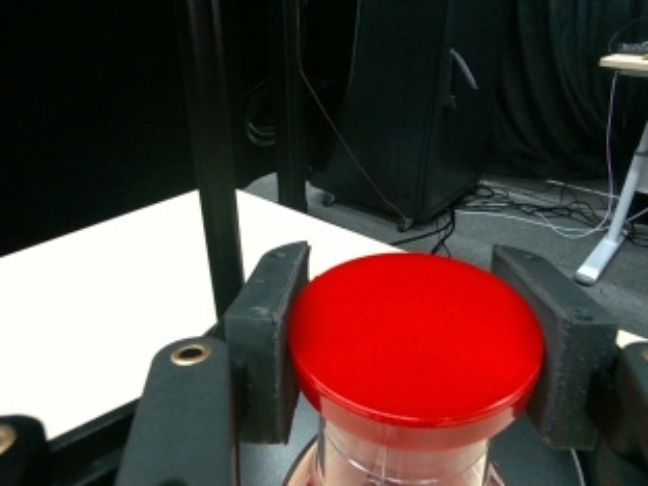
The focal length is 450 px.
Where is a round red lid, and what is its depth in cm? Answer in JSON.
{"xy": [416, 337], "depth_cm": 7.6}
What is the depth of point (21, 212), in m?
1.070
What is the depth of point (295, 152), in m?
1.692
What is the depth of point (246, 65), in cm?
166.1
